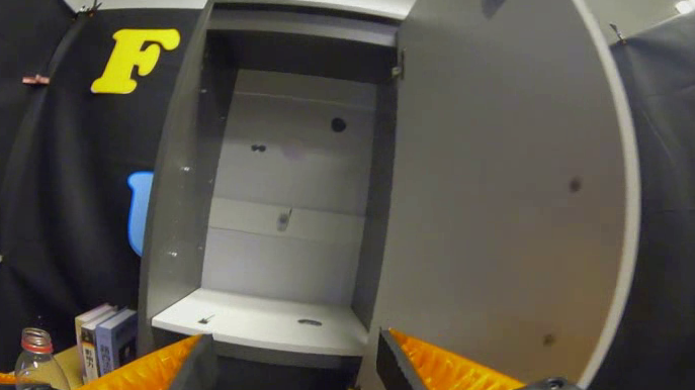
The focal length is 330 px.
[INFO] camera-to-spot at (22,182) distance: 664 mm
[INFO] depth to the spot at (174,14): 896 mm
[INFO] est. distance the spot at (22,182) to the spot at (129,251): 506 mm
